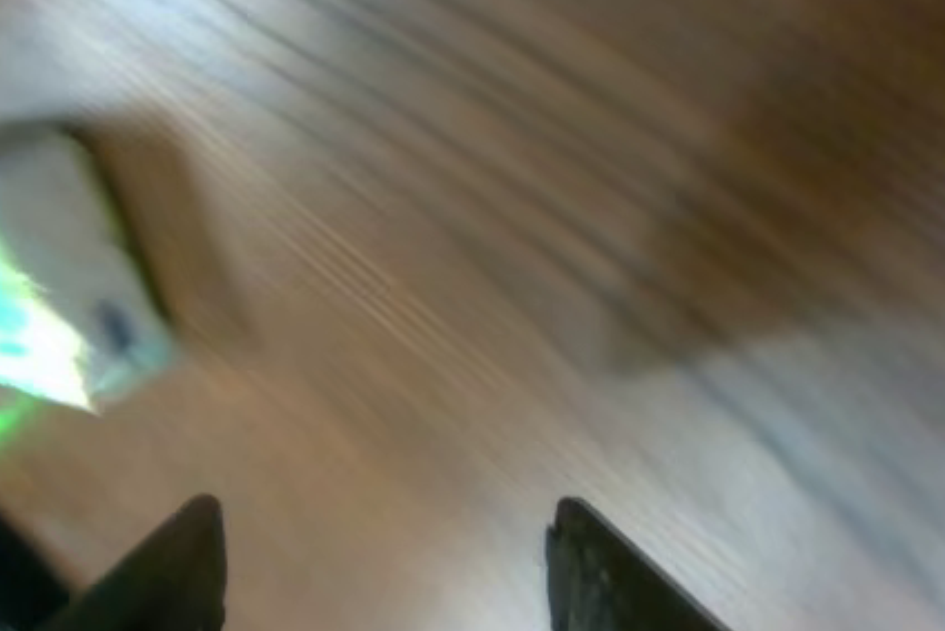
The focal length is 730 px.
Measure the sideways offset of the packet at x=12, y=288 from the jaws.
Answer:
Left: 2.9 in
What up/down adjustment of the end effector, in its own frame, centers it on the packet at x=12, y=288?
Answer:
Up: 0.3 in
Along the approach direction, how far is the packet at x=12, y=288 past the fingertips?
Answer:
2.2 in
